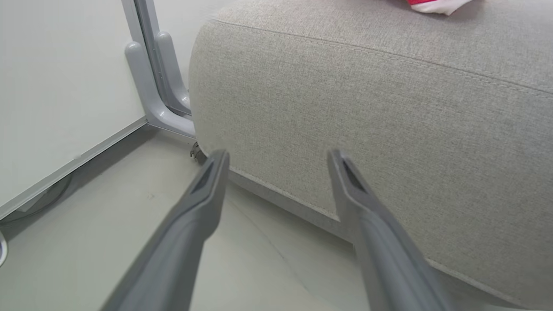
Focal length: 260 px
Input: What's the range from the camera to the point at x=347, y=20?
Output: 265 mm
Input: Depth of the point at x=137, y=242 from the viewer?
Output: 463 mm
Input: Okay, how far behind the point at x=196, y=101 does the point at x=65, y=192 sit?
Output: 144 mm
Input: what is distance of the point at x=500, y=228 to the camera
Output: 231 mm
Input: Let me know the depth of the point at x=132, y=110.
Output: 576 mm
